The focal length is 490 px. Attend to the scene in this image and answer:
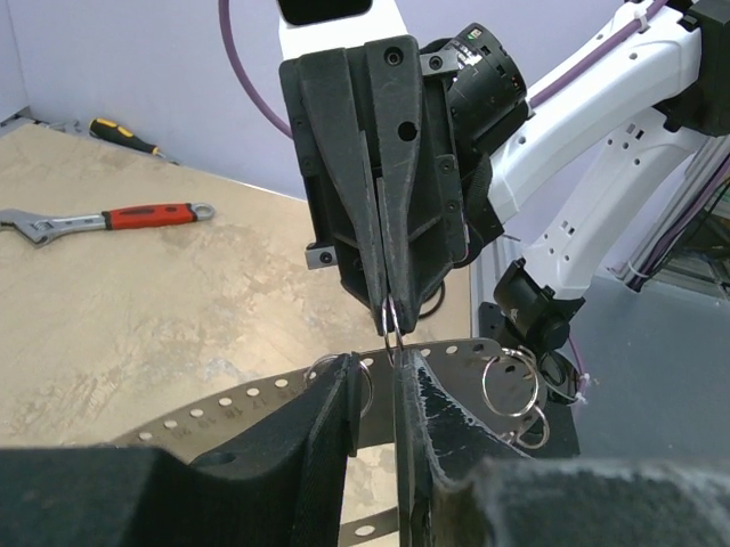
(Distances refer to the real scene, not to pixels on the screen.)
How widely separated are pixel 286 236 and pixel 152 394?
0.30 m

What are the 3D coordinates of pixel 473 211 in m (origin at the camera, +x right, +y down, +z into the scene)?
(0.074, -0.042, 0.328)

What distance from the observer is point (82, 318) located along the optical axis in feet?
1.74

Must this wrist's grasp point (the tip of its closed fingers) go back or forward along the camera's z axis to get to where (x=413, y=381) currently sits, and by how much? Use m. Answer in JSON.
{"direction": "back", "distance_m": 0.034}

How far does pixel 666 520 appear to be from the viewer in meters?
0.03

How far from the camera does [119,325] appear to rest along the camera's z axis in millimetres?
534

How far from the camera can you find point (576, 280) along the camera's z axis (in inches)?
18.71

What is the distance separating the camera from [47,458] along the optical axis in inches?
1.38

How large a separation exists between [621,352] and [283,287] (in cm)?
48.1

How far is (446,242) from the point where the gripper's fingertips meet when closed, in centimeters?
8.7

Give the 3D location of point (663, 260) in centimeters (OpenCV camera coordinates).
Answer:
(49.9, -2.2, 77.6)

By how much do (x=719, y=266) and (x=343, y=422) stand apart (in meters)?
1.13

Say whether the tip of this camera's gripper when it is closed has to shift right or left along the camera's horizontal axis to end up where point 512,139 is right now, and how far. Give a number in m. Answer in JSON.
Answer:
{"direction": "right", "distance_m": 0.101}

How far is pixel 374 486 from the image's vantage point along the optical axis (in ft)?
1.50

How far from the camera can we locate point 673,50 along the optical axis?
31.9 centimetres

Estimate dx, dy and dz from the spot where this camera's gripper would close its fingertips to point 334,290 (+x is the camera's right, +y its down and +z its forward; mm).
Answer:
(-43, -4, 503)

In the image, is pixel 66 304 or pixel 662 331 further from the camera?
pixel 662 331

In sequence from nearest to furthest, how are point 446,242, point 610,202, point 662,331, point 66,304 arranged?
point 446,242, point 610,202, point 66,304, point 662,331

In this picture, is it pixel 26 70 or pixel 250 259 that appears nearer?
pixel 250 259

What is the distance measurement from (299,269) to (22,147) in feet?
1.44

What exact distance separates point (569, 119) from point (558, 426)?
36.3 cm

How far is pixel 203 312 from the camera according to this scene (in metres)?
0.57

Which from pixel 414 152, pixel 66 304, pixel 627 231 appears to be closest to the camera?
pixel 414 152

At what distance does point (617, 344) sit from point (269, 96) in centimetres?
63.5

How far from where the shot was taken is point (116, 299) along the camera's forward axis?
55.9 centimetres

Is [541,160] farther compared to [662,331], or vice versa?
[662,331]

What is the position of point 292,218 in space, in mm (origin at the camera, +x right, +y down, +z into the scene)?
(-106, -83, 748)
